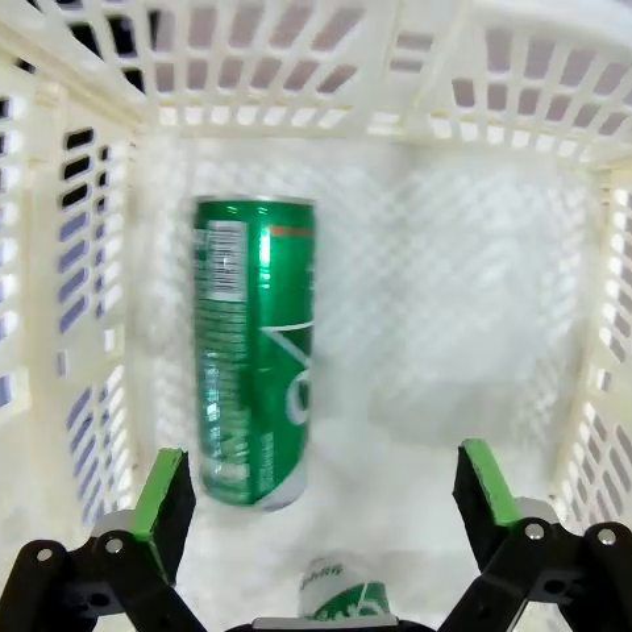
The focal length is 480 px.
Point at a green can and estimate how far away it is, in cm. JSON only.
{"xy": [253, 348], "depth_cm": 17.4}
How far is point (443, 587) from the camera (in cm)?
25.8
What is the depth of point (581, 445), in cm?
21.8
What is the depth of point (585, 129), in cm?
15.7
